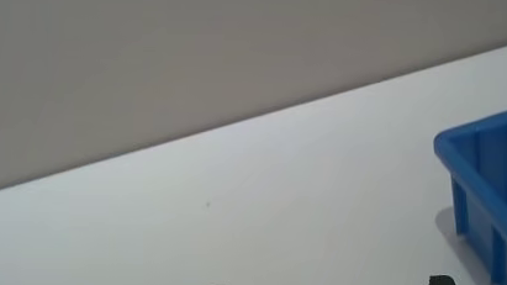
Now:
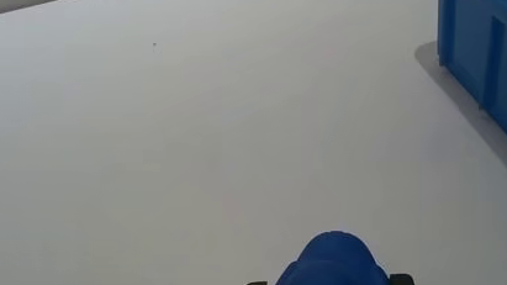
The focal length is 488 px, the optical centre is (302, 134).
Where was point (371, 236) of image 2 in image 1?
out of view
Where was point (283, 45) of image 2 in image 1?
[317, 209]
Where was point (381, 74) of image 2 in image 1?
[405, 242]
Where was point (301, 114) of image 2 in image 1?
[334, 284]
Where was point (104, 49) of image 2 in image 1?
[163, 212]
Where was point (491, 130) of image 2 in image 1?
out of view
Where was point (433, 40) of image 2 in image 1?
[452, 203]
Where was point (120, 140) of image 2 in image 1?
out of view
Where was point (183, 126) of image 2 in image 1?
out of view
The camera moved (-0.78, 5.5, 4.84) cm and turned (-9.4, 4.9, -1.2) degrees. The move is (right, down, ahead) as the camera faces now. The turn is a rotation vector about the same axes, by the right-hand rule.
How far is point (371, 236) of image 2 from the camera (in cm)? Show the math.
Match in image 1: out of view, so can't triangulate
Depth by eye ≈ 20.7 cm
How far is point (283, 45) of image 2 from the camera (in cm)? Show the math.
Match in image 1: (317, 209)
Lens distortion: small
With the camera's turn undone = (317, 209) rotated by (9.4, -4.9, 1.2) degrees = (274, 128)
Parallax in y = 128 − 45 = 83 px
Pixels from centre = 128 − 134 = -6 px
Depth = (focal length × move down − pixels from centre × move ahead) ÷ parallax = (488 × 5.5 − (-6) × 4.84) ÷ 83 = (2684 − (-29.04)) ÷ 83 = 2713.04 ÷ 83 = 32.7 cm
